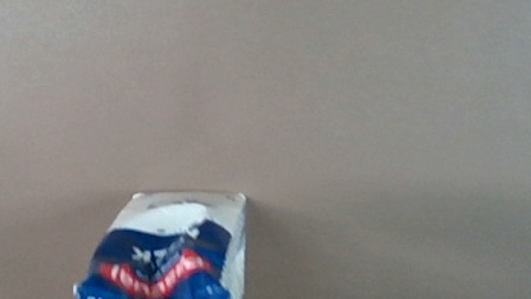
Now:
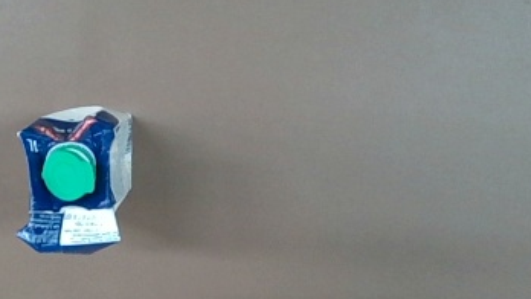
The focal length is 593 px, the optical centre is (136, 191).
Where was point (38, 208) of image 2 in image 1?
out of view
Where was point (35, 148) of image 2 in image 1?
out of view
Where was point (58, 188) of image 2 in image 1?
out of view
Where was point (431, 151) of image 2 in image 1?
out of view
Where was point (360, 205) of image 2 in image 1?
out of view
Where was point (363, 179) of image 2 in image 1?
out of view
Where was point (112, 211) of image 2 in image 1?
out of view
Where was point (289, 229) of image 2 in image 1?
out of view
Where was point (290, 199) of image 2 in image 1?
out of view
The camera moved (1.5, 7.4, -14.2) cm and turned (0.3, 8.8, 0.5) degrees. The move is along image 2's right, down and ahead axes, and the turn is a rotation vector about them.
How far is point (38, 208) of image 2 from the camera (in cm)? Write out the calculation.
Same point in image 1: out of view, so can't triangulate
Estimated depth ≈ 36.0 cm
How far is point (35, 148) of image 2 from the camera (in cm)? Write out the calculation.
Same point in image 1: out of view, so can't triangulate
Estimated depth ≈ 35.8 cm
